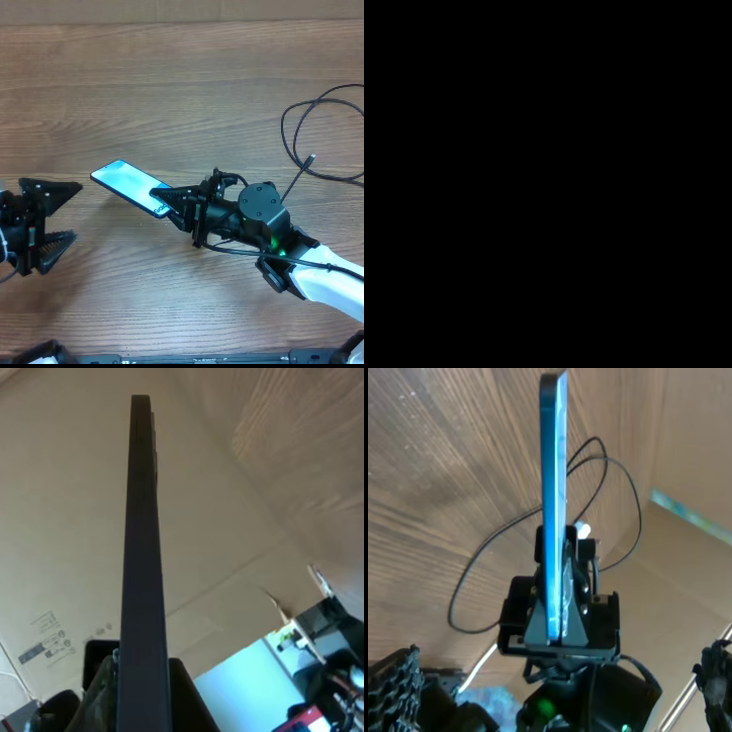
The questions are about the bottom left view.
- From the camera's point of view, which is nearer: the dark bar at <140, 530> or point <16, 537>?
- The dark bar at <140, 530> is nearer.
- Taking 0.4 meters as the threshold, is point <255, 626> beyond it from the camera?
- Yes.
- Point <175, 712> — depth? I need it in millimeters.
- Its depth is about 66 millimeters.
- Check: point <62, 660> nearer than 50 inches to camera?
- Yes.
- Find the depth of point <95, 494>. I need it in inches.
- Looks like 32 inches.
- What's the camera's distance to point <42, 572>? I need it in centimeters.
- 82 centimeters, roughly.
